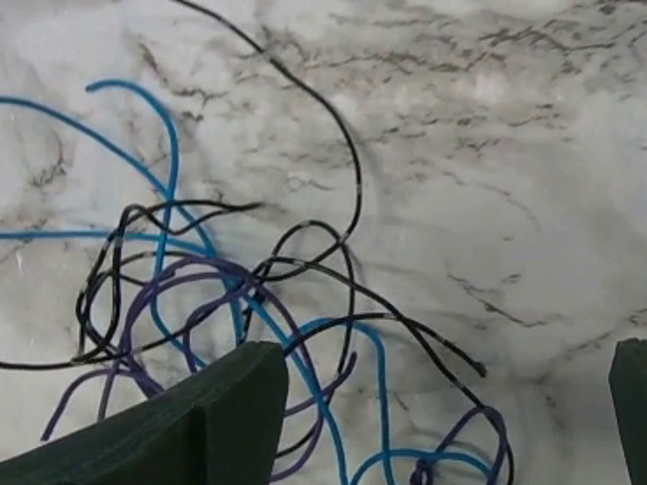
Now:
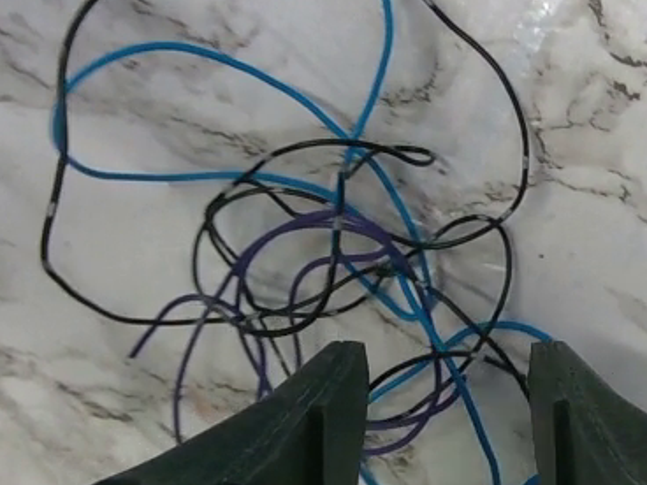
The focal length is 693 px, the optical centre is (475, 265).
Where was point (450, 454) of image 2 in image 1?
hidden
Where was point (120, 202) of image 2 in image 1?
out of view
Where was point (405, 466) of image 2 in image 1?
hidden
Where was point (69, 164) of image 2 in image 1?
out of view
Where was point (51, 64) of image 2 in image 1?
out of view
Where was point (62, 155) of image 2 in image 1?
out of view
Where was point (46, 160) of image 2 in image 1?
out of view
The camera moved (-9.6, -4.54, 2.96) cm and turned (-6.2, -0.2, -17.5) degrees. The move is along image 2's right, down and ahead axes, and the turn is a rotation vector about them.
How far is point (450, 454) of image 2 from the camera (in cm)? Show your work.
In image 1: hidden, so can't triangulate
Depth ~ 18.9 cm
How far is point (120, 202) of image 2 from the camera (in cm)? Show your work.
In image 1: out of view, so can't triangulate
Depth ~ 20.6 cm
